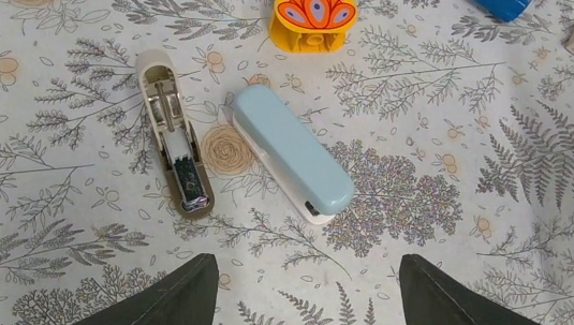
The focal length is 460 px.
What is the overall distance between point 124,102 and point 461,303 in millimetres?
295

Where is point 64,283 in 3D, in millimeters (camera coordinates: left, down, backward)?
(143, 78, -300)

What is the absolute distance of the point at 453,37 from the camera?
1.332 ft

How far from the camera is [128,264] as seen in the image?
310 millimetres

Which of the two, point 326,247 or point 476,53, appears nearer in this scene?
point 326,247

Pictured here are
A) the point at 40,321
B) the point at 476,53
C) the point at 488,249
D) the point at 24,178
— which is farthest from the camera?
the point at 476,53

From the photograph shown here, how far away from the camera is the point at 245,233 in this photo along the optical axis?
329 millimetres

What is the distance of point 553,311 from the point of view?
357 millimetres

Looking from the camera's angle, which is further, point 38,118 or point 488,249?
point 488,249

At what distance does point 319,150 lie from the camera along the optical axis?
0.986ft

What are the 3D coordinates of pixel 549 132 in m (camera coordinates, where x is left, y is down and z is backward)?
(-0.236, -0.027, -0.401)

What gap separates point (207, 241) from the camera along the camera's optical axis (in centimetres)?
32.3

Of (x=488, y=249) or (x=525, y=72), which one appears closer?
(x=488, y=249)

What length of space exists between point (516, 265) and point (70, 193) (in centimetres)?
34.2

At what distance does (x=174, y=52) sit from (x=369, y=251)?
20.8 centimetres

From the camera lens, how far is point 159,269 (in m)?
0.31

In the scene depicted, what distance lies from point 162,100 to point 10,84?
0.375ft

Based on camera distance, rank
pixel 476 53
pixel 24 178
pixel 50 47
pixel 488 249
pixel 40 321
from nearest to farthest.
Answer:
pixel 40 321 < pixel 24 178 < pixel 50 47 < pixel 488 249 < pixel 476 53

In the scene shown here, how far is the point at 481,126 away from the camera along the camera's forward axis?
0.39 m

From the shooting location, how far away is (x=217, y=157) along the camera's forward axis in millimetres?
340

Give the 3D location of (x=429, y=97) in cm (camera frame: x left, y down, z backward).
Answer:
(-12.0, -5.5, -38.6)

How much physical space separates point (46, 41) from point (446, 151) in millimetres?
311

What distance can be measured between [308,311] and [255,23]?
22.4 centimetres
